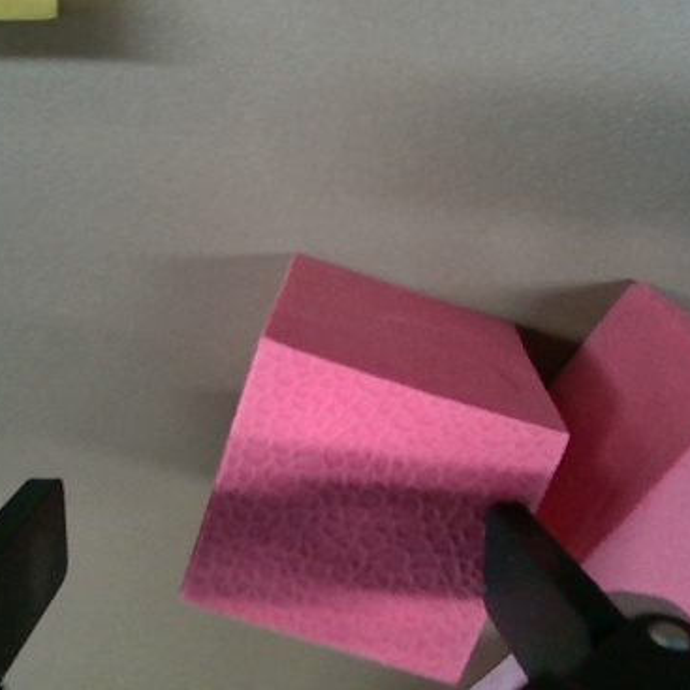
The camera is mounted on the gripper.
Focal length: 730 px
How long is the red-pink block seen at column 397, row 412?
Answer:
It's 8.0 centimetres long.
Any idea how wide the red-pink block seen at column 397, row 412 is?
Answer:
roughly 5.0 centimetres
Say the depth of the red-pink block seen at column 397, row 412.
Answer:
I'd estimate 13.4 centimetres.
